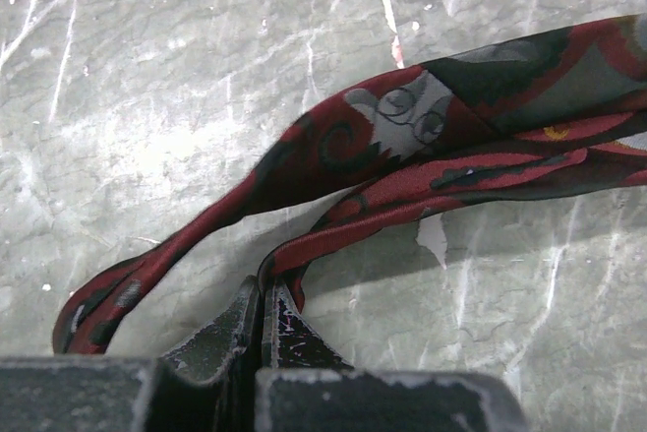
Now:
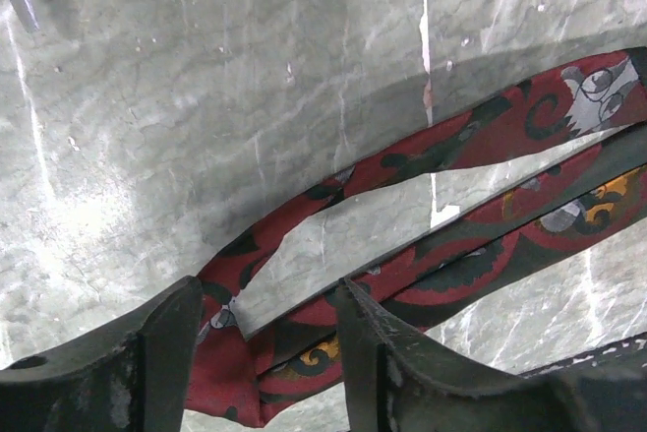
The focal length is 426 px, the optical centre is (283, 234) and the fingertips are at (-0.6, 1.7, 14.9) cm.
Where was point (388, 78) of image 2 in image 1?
[354, 33]
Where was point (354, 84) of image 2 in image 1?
[321, 37]
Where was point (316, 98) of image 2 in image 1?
[285, 47]
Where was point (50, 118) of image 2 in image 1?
[77, 50]
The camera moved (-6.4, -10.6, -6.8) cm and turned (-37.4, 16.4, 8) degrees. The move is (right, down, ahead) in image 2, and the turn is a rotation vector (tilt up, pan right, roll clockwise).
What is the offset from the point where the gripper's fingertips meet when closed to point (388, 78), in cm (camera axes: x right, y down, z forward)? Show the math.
Same point in image 1: (354, 33)
Lens distortion: small
Without the rotation = (354, 33) rotated by (37.4, -16.4, -8) degrees = (143, -601)
Shift in y = -601 − 78 = -679 px
Pixels from centre = -601 − 234 = -835 px
Depth = (focal length × move down − pixels from centre × move ahead) / shift = (426 × (-10.6) − (-835) × (-6.8)) / (-679) = (-4515.6 − 5678) / (-679) = -10193.6 / (-679) = 15.0 cm
Right of the camera = (x − centre x) × depth / focal length = (388 − 283) × 15.0 / 426 = 3.7 cm
Down from the camera = (y − centre y) × depth / focal length = (78 − 234) × 15.0 / 426 = -5.5 cm
Offset = (right, down, depth) − fingertips = (3.7, -5.5, 15.0) − (-0.6, 1.7, 14.9) = (4.3, -7.2, 0.1) cm
If I closed now, would that point be between the fingertips? no
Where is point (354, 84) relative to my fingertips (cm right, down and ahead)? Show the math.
Same point in image 1: (321, 37)
Lens distortion: small
Without the rotation = (321, 37) rotated by (37.4, -16.4, -8) degrees = (77, -599)
Shift in y = -599 − 84 = -683 px
Pixels from centre = -599 − 234 = -833 px
Depth = (focal length × move down − pixels from centre × move ahead) / shift = (426 × (-10.6) − (-833) × (-6.8)) / (-683) = (-4515.6 − 5664.4) / (-683) = -10180 / (-683) = 14.9 cm
Right of the camera = (x − centre x) × depth / focal length = (354 − 283) × 14.9 / 426 = 2.5 cm
Down from the camera = (y − centre y) × depth / focal length = (84 − 234) × 14.9 / 426 = -5.2 cm
Offset = (right, down, depth) − fingertips = (2.5, -5.2, 14.9) − (-0.6, 1.7, 14.9) = (3.1, -6.9, 0.0) cm
If I closed now, would that point be between the fingertips? no
